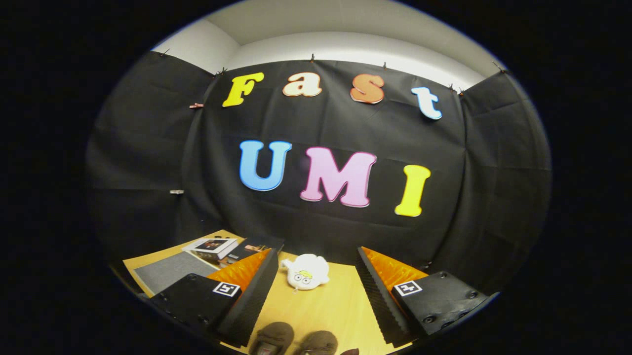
How far apart are the small white plush toy at 306,272 and the flat white box at 211,245 in real space, point to point?
About 0.420 m, straight-line.

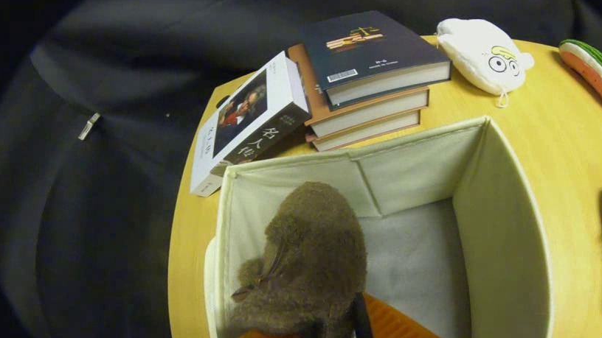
How far apart are the point at 480,51 and the open cream fabric storage box at 505,244 in real space, point to point?
About 0.333 m, straight-line.

